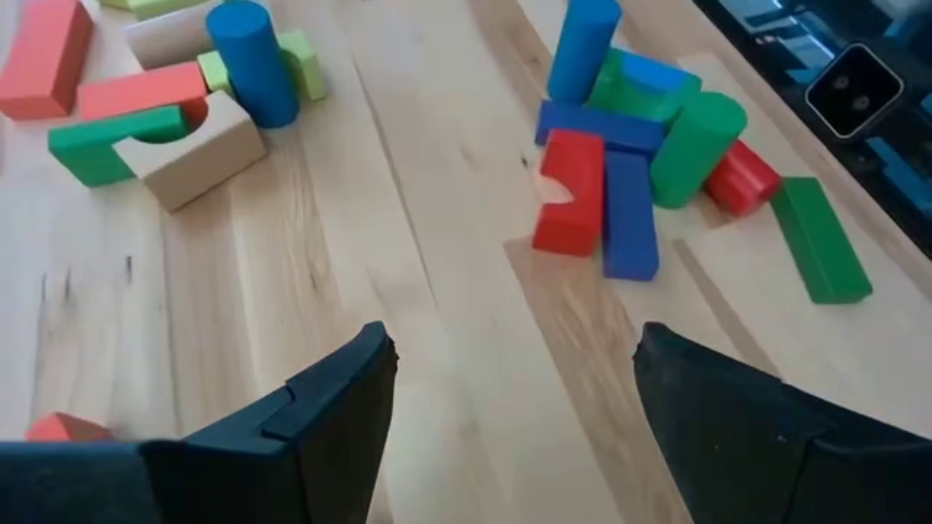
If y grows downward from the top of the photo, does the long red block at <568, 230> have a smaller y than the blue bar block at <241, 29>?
No.
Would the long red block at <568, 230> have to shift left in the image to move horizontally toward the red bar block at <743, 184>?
No.
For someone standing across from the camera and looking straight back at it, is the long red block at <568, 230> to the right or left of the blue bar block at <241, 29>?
Left.
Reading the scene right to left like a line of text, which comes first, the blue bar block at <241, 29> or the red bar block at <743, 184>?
The red bar block.
